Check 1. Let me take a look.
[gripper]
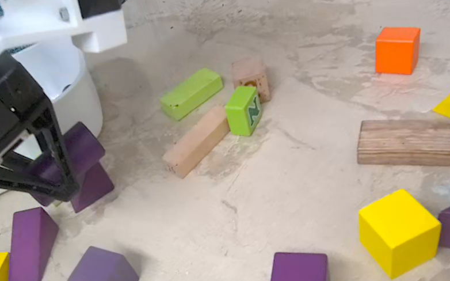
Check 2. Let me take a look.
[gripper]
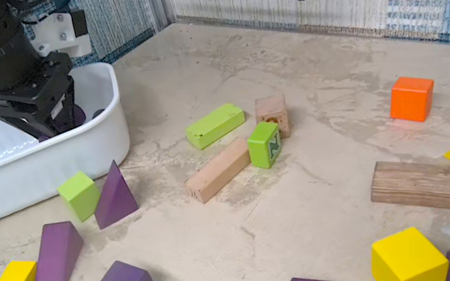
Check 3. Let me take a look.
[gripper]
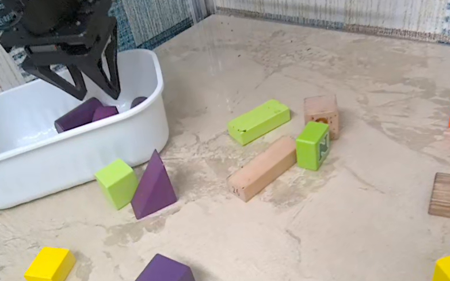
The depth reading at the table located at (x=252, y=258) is 29 cm.
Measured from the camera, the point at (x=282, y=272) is 28 cm away.
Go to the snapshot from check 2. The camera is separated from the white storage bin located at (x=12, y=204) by 39 cm.
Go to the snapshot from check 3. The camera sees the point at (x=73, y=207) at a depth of 39 cm.
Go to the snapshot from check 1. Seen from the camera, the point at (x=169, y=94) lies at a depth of 41 cm.
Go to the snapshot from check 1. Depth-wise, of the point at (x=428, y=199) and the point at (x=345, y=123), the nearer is the point at (x=428, y=199).
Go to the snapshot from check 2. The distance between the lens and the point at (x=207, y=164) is 37 cm.
